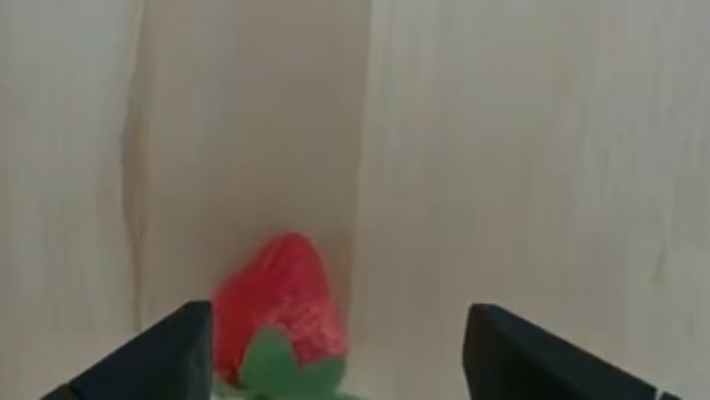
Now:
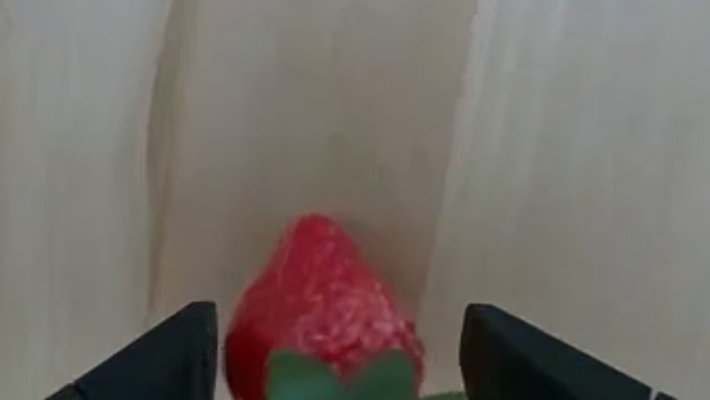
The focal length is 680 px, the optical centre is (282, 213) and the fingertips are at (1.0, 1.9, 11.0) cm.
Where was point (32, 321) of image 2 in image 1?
[41, 341]
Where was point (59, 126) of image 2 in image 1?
[50, 174]
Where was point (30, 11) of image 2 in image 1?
[19, 82]
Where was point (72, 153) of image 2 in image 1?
[62, 192]
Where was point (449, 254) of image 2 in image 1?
[367, 249]
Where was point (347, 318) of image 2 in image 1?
[312, 312]
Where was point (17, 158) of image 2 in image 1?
[18, 204]
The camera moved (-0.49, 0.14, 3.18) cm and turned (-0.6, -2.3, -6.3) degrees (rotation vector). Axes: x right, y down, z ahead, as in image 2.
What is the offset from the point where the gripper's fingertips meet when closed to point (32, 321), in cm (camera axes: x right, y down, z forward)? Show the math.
Same point in image 1: (41, 341)
Lens distortion: small
Corrected for the turn = (41, 341) rotated by (0.6, 2.3, 6.3) degrees = (60, 307)
Disparity in x = 60 − 32 = 28 px
Pixels from centre = 60 − 282 = -222 px
Depth = (focal length × move right − pixels from centre × move ahead) / disparity = (680 × (-0.49) − (-222) × 3.18) / 28 = (-333.2 − (-705.96)) / 28 = 372.76 / 28 = 13.3 cm
Right of the camera = (x − centre x) × depth / focal length = (32 − 282) × 13.3 / 680 = -4.9 cm
Down from the camera = (y − centre y) × depth / focal length = (321 − 213) × 13.3 / 680 = 2.1 cm
From the fingertips = (right, down, depth) − fingertips = (-4.9, 2.1, 13.3) − (1.0, 1.9, 11.0) = (-5.9, 0.2, 2.3) cm
Between the fingers? no
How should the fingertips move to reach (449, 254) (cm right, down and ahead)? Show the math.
Same point in image 1: (367, 249)
Lens distortion: small
Corrected for the turn = (367, 249) rotated by (0.6, 2.3, 6.3) degrees = (391, 253)
Disparity in x = 391 − 449 = -58 px
Pixels from centre = 391 − 282 = 109 px
Depth = (focal length × move right − pixels from centre × move ahead) / disparity = (680 × (-0.49) − 109 × 3.18) / (-58) = (-333.2 − 346.62) / (-58) = -679.82 / (-58) = 11.7 cm
Right of the camera = (x − centre x) × depth / focal length = (449 − 282) × 11.7 / 680 = 2.9 cm
Down from the camera = (y − centre y) × depth / focal length = (254 − 213) × 11.7 / 680 = 0.7 cm
From the fingertips = (right, down, depth) − fingertips = (2.9, 0.7, 11.7) − (1.0, 1.9, 11.0) = (1.9, -1.2, 0.7) cm
Between the fingers? maybe
